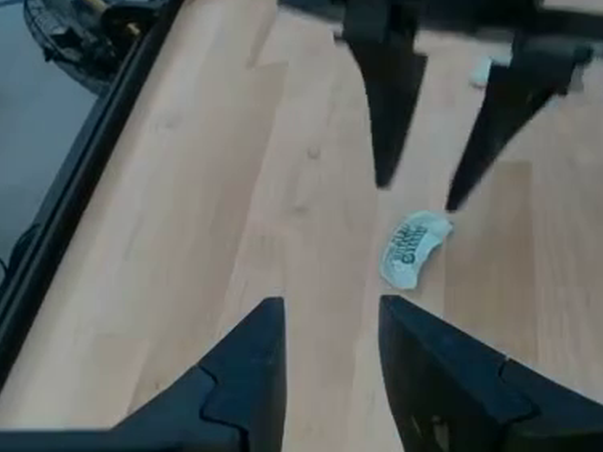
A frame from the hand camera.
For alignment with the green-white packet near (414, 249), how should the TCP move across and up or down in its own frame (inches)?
Move 2.8 in right and 2.7 in down.
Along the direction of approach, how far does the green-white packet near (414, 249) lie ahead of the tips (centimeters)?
About 19.6 cm along the axis.
